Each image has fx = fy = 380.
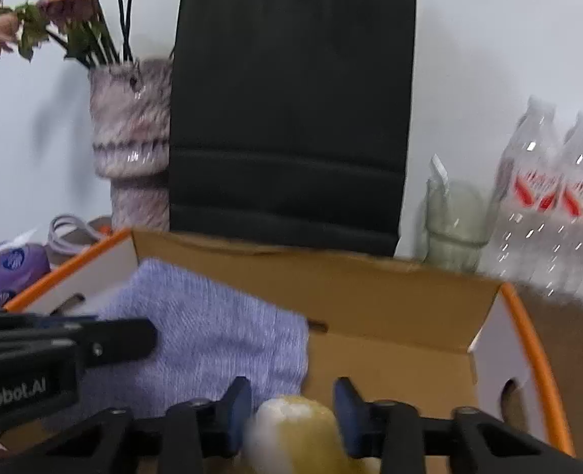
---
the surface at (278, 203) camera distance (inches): 14.9
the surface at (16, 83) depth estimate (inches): 24.2
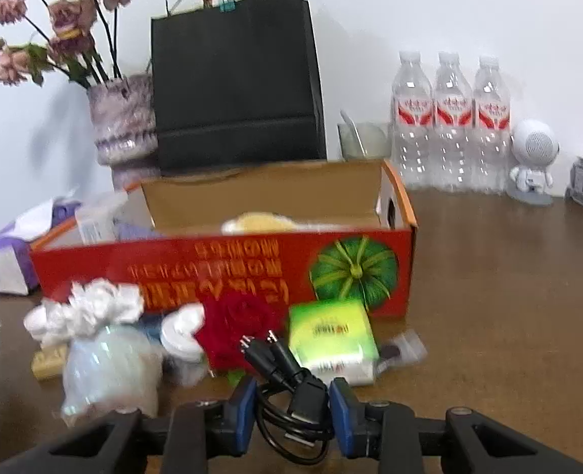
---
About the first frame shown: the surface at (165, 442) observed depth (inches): 2.7
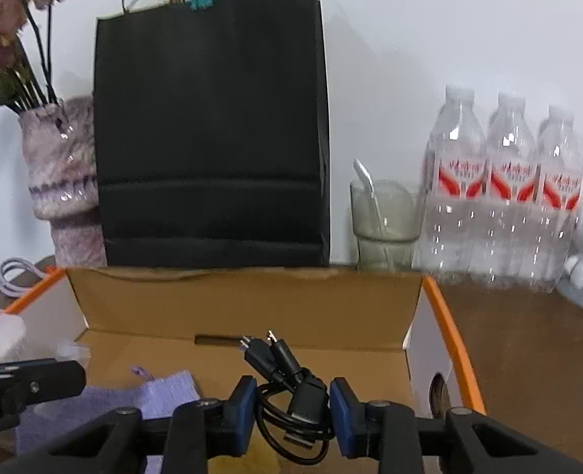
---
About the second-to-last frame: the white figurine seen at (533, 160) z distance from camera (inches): 19.2
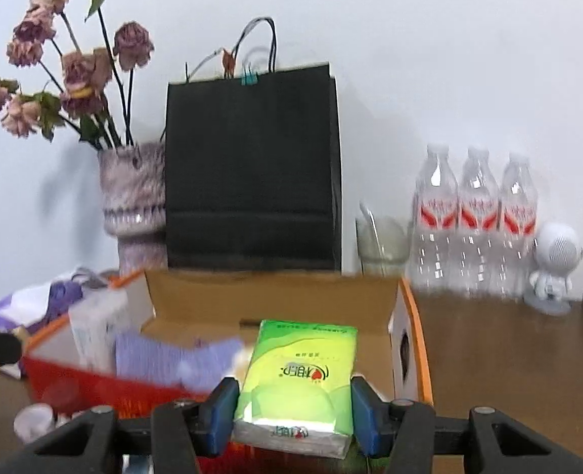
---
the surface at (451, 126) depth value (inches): 20.4
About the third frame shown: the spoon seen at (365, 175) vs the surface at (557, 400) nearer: surface at (557, 400)
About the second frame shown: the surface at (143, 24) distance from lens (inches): 23.6
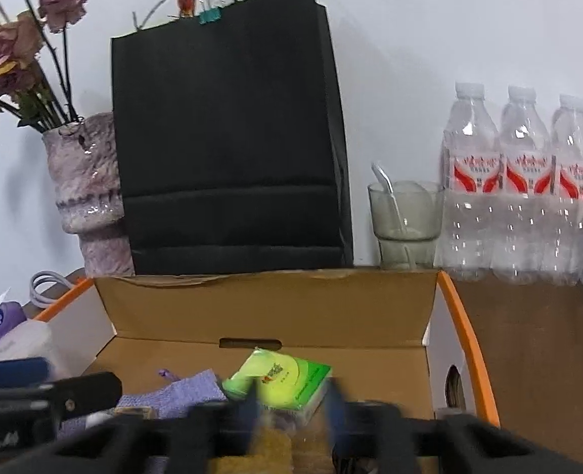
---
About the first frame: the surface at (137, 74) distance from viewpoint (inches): 15.1
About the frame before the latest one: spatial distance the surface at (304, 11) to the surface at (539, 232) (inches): 19.5
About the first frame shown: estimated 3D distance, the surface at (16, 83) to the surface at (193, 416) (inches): 34.8
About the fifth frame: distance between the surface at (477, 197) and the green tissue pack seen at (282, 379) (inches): 10.9
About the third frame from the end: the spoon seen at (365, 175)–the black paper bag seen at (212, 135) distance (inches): 7.4
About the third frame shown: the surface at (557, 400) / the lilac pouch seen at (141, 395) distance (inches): 12.6
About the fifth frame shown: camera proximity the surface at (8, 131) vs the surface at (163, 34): surface at (163, 34)
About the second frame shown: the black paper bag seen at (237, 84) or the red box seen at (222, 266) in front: red box
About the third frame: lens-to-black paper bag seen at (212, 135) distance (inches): 13.8
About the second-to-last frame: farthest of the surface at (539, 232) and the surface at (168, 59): surface at (168, 59)
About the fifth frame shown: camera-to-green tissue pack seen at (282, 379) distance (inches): 9.5
